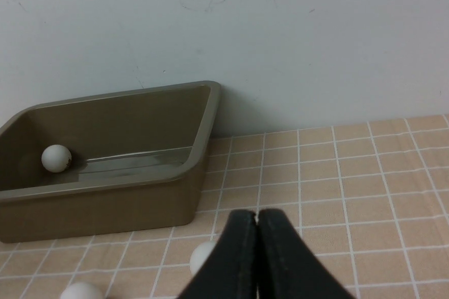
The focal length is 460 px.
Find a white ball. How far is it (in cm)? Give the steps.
Location: (55, 156)
Edges: (45, 168), (66, 148)
Span in pixels = √((66 - 45)² + (168 - 148)²) = 29 px
Actual span ≈ 3.9 cm
Depth = focal length · actual span / span in pixels = 460 · 3.9 / 29 = 61.9 cm
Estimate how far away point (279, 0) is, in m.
0.573
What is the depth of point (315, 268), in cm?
8.6
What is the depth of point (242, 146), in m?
0.649
